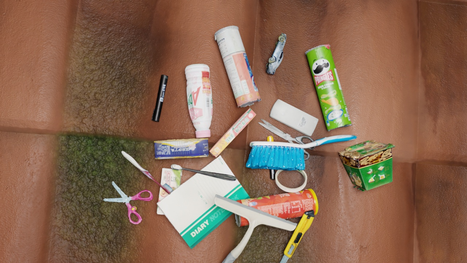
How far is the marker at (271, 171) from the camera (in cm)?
93.9
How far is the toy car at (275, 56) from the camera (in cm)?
94.9
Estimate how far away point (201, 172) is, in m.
0.874
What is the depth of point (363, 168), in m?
0.868
